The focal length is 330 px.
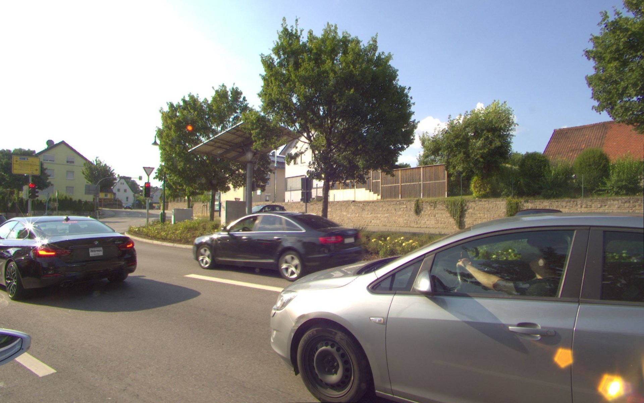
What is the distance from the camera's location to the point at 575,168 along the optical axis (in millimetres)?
18716

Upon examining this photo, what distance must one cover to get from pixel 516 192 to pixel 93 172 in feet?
197

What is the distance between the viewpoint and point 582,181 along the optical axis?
18261mm

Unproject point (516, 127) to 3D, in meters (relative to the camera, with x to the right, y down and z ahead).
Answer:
(11.60, -4.59, 19.73)

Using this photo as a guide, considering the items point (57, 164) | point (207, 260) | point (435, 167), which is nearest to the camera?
point (207, 260)

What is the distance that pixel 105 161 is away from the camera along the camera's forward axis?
56564 mm

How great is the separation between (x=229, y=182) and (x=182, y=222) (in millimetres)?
5391

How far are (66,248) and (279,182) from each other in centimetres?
5378

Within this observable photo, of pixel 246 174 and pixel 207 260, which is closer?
pixel 207 260

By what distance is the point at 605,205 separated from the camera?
53.7 feet

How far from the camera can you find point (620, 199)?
1599 centimetres

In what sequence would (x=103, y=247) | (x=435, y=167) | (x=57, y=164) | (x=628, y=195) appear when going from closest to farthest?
(x=103, y=247)
(x=628, y=195)
(x=435, y=167)
(x=57, y=164)

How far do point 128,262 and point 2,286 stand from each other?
263 centimetres

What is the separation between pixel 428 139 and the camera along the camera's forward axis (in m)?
23.1

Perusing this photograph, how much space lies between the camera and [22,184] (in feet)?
138

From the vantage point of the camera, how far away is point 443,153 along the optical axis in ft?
78.9

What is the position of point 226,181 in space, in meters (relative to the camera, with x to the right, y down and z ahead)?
(-5.48, -1.44, 18.89)

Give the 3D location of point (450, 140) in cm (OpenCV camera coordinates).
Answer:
(817, -411, 2100)

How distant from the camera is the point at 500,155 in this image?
2211 centimetres

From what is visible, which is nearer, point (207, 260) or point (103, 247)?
point (103, 247)

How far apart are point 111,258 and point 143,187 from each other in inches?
856

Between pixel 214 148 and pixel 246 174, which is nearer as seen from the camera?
pixel 214 148

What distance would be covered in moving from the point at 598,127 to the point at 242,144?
39.1 m
